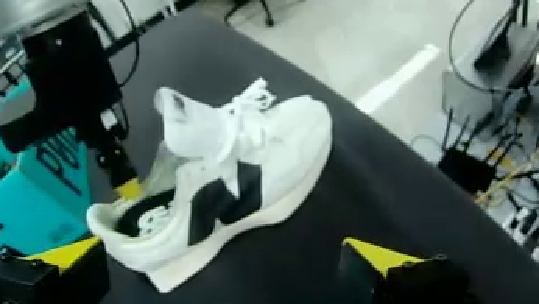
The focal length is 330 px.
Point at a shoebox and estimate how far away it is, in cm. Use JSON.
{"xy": [25, 201], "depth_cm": 38.4}
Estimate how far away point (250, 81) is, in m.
0.544
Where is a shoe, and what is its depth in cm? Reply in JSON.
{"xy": [240, 164], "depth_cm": 32.6}
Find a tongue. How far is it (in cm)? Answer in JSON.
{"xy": [190, 123], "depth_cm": 29.2}
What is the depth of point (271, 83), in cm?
51.7
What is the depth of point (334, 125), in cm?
40.1
